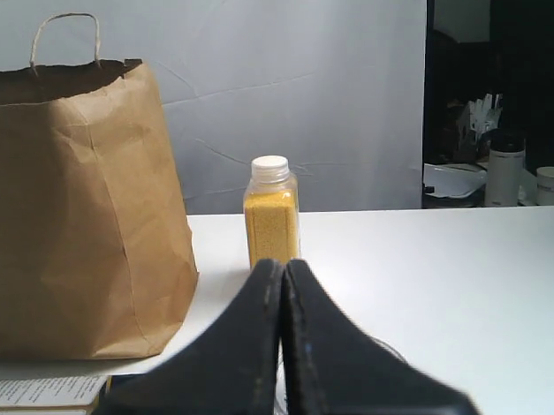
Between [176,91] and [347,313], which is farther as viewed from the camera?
[176,91]

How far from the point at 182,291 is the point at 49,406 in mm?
152

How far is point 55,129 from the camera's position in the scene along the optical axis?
0.305 metres

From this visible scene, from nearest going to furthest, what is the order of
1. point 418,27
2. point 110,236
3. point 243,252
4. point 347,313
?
point 110,236 < point 347,313 < point 243,252 < point 418,27

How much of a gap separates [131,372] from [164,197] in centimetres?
16.3

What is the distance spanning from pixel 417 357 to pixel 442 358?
22 mm

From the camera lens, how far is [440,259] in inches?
22.15

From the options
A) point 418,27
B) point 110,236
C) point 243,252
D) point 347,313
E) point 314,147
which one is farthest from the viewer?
point 314,147

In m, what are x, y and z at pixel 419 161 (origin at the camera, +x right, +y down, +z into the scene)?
(0.301, -0.098, 0.922)

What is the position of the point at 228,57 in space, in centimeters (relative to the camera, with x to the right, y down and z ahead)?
(-9.6, -29.6, 85.2)

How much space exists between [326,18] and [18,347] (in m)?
0.716

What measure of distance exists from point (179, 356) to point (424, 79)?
0.883 m

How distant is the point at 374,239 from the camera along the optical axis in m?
0.619

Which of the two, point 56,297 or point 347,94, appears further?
point 347,94

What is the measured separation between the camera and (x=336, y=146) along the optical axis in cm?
91.8

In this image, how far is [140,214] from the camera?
384mm

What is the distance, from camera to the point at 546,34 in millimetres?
1174

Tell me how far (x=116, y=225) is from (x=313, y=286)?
0.296 metres

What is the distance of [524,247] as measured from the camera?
1.896 ft

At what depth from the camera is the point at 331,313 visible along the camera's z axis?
87 mm

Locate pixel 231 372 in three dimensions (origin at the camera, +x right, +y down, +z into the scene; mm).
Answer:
(-6, 24, 64)

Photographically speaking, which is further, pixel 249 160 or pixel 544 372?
pixel 249 160

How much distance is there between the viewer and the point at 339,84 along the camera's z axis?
864 mm
